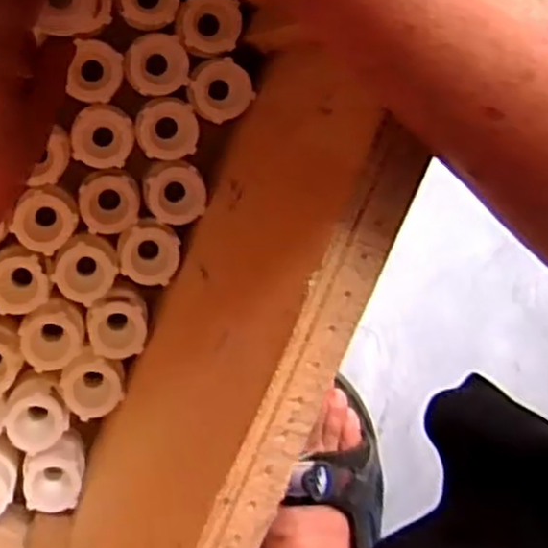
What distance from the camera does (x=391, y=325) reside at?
1.859 ft

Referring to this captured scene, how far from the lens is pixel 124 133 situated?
42.9cm

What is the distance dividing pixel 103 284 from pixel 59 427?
9.4 cm

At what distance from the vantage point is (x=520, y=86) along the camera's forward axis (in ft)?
0.647

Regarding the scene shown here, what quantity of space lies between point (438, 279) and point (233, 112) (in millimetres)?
221

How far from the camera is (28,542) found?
47.5 cm

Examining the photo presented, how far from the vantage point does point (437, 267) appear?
569mm

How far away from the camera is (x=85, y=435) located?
0.521m

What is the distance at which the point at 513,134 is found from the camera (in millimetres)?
206

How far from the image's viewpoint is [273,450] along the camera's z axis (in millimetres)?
267

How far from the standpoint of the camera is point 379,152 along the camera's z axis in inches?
9.85

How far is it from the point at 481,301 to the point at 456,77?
406mm

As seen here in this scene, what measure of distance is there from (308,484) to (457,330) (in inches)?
6.59

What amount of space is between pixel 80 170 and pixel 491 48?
0.315 m

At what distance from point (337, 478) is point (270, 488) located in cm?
25.8

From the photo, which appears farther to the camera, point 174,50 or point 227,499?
point 174,50

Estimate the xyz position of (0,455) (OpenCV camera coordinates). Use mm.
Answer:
(-177, 115, 478)

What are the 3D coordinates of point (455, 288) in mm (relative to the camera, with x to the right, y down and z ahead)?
(133, 7, 576)

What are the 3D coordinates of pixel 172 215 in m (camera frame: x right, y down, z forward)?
(-0.063, -0.037, 0.445)
